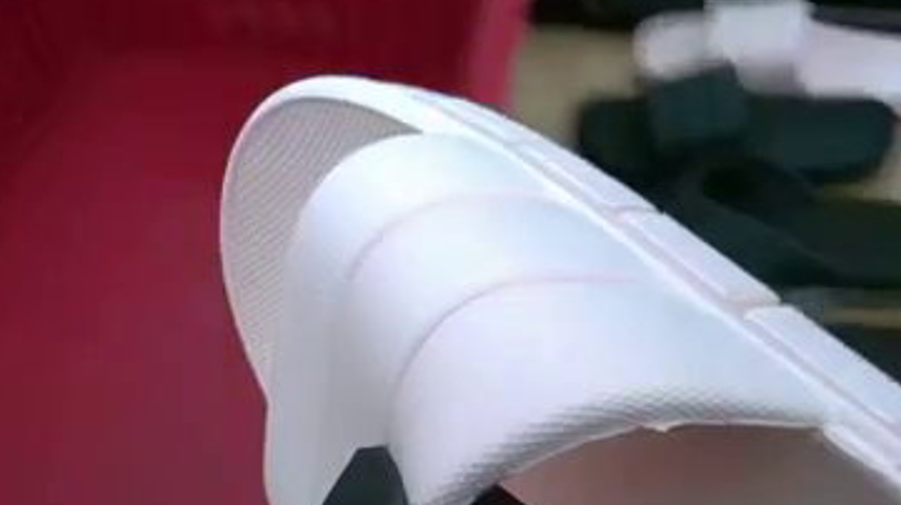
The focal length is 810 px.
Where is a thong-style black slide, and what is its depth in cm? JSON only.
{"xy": [697, 118], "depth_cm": 57.3}
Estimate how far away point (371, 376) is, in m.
0.117
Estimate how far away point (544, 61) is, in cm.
72.2
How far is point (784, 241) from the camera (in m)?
0.536
